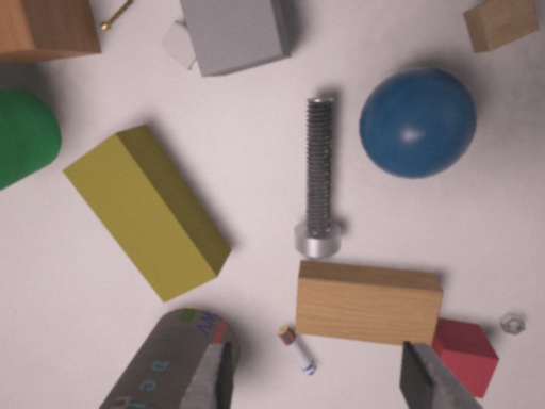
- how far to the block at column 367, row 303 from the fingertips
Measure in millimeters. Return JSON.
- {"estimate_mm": 143}
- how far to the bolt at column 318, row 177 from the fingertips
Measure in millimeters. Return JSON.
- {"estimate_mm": 128}
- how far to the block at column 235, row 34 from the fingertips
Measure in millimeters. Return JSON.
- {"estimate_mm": 147}
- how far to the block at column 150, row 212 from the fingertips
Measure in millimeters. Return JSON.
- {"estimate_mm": 152}
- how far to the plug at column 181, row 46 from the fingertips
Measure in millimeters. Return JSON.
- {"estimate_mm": 187}
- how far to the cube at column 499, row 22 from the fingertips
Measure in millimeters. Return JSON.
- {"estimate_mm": 178}
